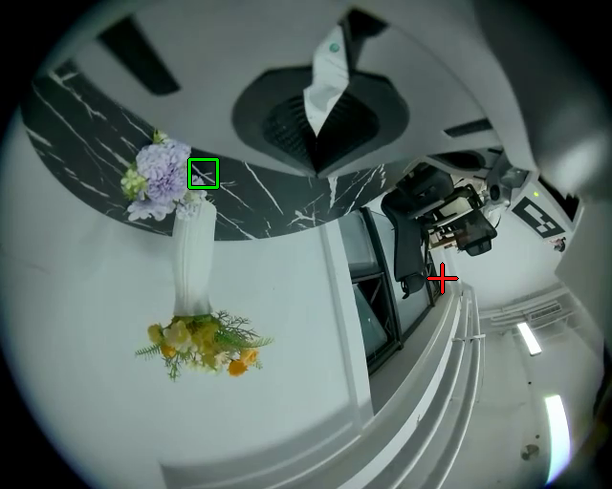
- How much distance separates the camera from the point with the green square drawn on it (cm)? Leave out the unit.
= 20
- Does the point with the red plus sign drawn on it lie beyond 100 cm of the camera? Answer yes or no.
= yes
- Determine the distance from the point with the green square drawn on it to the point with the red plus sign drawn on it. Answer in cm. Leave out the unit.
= 428
